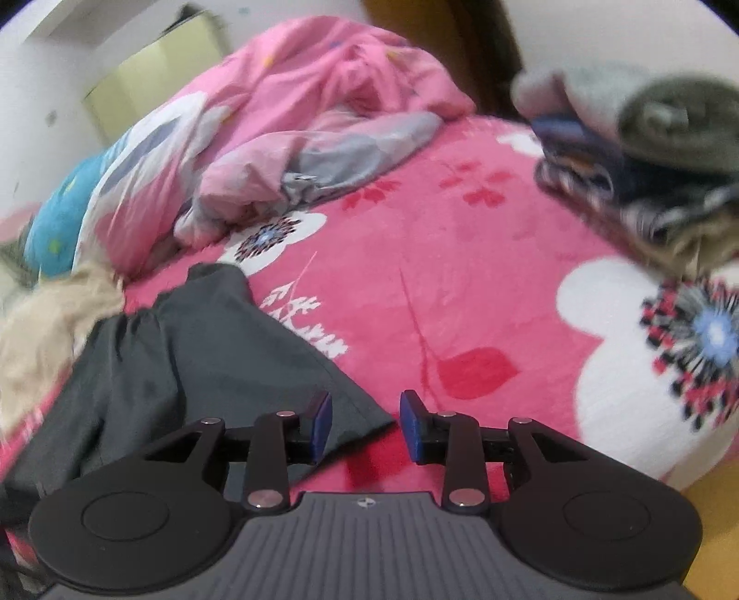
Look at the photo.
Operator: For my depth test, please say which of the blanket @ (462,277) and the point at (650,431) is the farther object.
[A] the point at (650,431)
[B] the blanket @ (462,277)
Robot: [B] the blanket @ (462,277)
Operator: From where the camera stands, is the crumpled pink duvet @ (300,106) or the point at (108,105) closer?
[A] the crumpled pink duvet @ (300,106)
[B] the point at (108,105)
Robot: [A] the crumpled pink duvet @ (300,106)
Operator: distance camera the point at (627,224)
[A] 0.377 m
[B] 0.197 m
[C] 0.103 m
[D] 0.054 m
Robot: [B] 0.197 m
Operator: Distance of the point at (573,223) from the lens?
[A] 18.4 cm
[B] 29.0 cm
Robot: [B] 29.0 cm
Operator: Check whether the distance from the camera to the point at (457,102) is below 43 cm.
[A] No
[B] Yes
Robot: [A] No
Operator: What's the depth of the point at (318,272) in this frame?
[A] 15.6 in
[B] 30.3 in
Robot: [A] 15.6 in
